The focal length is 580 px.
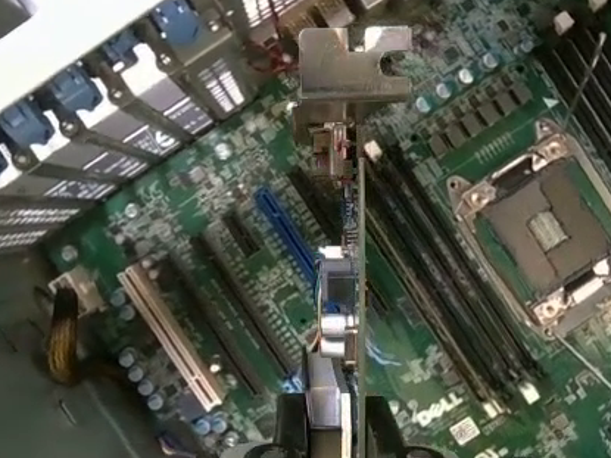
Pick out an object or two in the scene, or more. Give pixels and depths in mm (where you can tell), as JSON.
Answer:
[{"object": "open CPU socket", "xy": [552, 229], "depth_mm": 307}, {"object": "green motherboard", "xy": [451, 96], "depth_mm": 306}, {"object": "gpu", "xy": [342, 271]}]

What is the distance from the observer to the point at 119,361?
11.94 inches

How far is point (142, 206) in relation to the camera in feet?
1.015

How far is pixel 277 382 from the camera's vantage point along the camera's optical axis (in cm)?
30.9

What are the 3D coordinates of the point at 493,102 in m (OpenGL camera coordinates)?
(0.097, 0.066, -0.303)

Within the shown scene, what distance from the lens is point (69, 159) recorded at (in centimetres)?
21.8

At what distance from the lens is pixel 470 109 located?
0.306 metres

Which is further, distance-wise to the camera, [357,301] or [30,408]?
[30,408]

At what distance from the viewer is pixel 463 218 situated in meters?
0.306

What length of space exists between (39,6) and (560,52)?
28.4 centimetres

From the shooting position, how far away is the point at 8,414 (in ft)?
0.718

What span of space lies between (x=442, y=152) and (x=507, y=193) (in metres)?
0.040

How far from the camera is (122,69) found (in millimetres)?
199

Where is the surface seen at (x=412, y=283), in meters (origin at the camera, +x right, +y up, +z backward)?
(0.057, -0.029, -0.308)

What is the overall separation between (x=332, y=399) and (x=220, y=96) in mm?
164

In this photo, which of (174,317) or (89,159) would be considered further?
(174,317)

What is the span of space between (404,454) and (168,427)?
0.735 ft

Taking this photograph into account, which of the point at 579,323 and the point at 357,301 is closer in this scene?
the point at 357,301
